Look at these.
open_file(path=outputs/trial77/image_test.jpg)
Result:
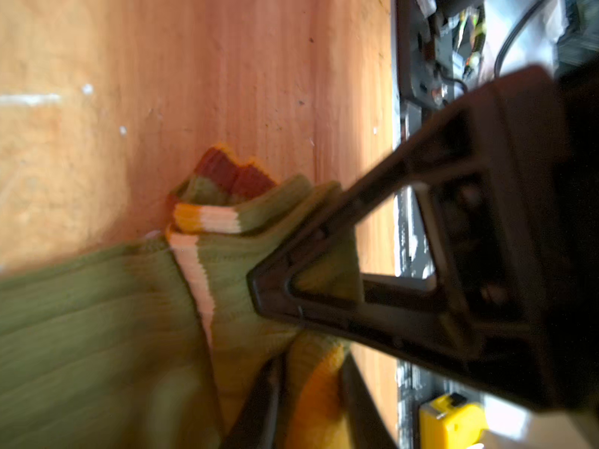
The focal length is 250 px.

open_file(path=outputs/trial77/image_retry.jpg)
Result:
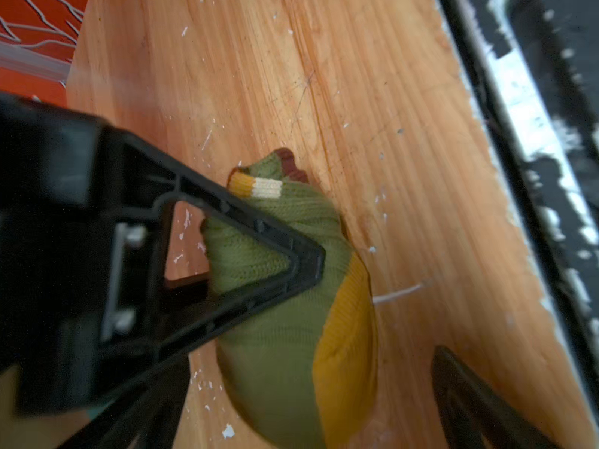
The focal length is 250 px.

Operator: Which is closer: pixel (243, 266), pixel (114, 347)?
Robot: pixel (114, 347)
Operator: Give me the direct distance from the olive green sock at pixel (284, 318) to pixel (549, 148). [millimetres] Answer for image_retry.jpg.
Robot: 110
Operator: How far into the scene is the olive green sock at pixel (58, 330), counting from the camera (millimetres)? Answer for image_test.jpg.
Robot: 79
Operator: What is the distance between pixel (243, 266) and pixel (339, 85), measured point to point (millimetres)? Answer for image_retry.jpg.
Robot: 98
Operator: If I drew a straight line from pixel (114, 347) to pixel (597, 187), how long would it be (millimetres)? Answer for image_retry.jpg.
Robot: 148
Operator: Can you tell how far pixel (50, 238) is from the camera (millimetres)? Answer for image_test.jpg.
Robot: 79
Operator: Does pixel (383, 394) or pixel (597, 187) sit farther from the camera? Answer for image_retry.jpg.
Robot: pixel (383, 394)
